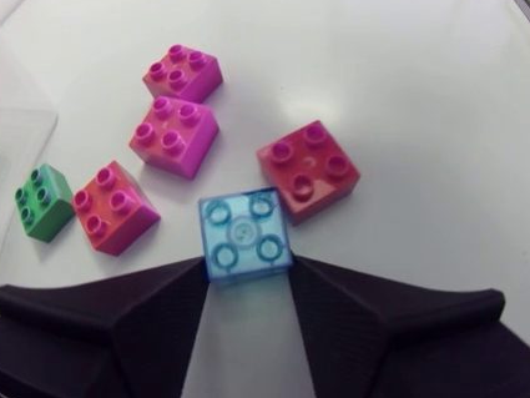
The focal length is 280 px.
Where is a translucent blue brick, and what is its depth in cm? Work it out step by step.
Position in the image: (242, 226)
Edges: (238, 194), (251, 277)
Size in pixels = √((251 - 238)² + (277 - 194)²) = 84 px
Physical size ≈ 3.3 cm
Depth = focal length × physical size / size in pixels = 280 × 3.3 / 84 = 11.0 cm
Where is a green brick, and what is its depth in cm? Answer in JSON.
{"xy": [43, 197], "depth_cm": 12.5}
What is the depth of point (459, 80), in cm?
14.1
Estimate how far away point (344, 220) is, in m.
0.120
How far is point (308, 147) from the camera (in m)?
0.117
